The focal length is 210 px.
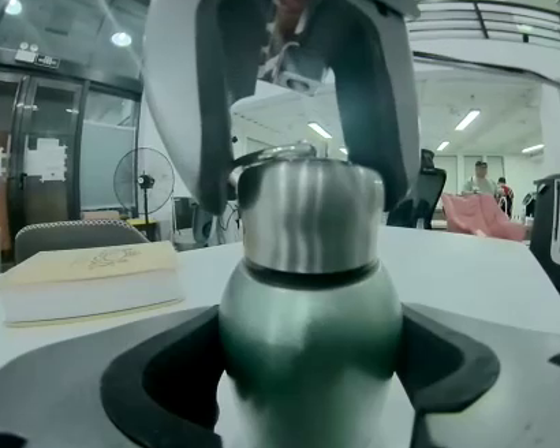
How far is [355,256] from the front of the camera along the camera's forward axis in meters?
0.07

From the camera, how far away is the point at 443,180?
1.20 meters

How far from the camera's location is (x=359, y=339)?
62mm

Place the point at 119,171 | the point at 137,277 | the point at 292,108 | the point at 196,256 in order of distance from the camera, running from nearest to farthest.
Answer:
1. the point at 137,277
2. the point at 196,256
3. the point at 119,171
4. the point at 292,108

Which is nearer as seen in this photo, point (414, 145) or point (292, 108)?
point (414, 145)

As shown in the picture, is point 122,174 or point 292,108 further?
point 292,108

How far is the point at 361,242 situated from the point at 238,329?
0.179 ft

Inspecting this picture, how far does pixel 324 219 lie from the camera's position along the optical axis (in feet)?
0.20

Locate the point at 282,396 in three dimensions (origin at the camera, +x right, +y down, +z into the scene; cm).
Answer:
(-0.1, 6.5, 6.6)

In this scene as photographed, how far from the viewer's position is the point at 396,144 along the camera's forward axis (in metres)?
0.06

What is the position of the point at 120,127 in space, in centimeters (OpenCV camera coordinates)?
(-244.9, -139.8, 256.8)

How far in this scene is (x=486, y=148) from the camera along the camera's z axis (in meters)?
3.08

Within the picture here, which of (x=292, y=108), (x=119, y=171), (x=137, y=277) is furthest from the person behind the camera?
(x=292, y=108)

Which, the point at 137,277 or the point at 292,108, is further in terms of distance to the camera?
the point at 292,108

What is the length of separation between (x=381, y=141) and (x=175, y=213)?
3.11m

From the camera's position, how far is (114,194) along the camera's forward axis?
8.297 ft

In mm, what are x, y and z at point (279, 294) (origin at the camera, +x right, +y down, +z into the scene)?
(0, 23, 67)

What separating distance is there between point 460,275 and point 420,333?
250mm

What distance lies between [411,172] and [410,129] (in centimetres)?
1.5

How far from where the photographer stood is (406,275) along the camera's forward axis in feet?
0.82

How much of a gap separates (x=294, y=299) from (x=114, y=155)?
142.71 inches

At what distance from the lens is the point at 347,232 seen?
0.204 feet
